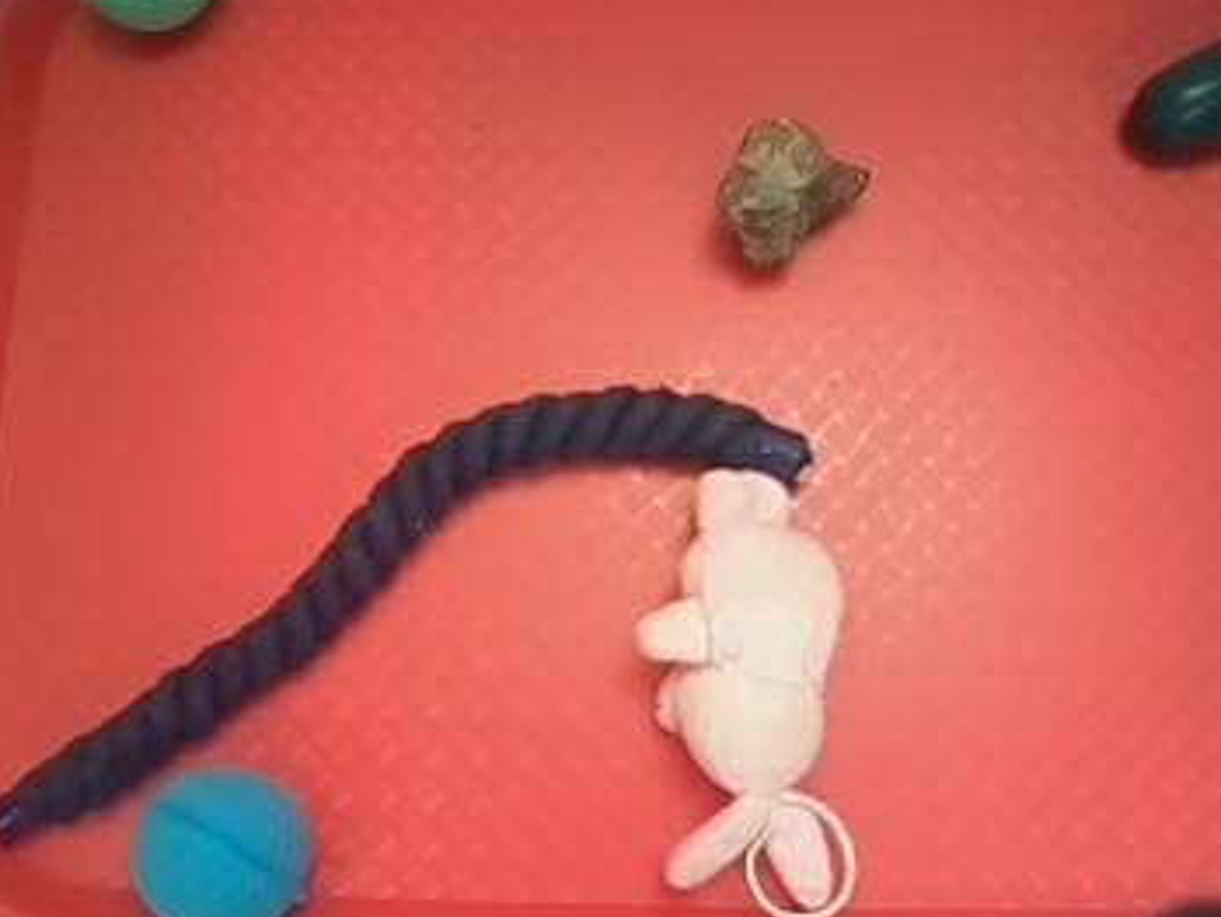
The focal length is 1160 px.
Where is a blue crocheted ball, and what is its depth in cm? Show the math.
Location: (221, 855)
Edge pixels: (134, 855), (308, 855)
Span in pixels = 308 - 134 = 174 px
True span ~ 3.8 cm
Distance = focal length * true span / span in pixels = 1160 * 3.8 / 174 = 25.3 cm
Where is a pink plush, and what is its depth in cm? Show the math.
Location: (751, 653)
Edge pixels: (733, 471), (749, 854)
Span in pixels = sqrt((749 - 733)**2 + (854 - 471)**2) = 383 px
True span ~ 9.4 cm
Distance = focal length * true span / span in pixels = 1160 * 9.4 / 383 = 28.5 cm
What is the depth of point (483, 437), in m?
0.299
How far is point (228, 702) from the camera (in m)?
0.291
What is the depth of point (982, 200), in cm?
31.8
